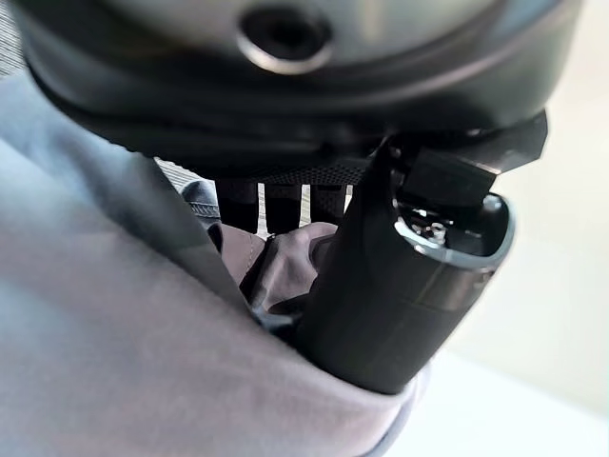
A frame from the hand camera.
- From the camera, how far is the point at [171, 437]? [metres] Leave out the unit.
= 0.077
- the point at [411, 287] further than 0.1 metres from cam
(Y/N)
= N
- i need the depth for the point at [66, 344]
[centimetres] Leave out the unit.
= 7.6
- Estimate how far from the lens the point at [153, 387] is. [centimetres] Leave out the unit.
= 7.8
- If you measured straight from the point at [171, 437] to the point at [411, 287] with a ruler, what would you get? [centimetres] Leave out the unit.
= 7.5
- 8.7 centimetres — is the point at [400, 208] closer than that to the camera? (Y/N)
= Y
